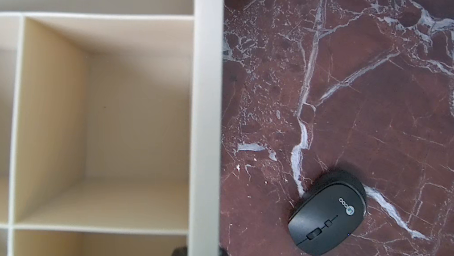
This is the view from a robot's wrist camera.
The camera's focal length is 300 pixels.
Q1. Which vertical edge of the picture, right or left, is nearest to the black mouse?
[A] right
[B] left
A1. [A]

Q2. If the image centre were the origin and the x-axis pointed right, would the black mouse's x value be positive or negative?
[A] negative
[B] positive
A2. [B]

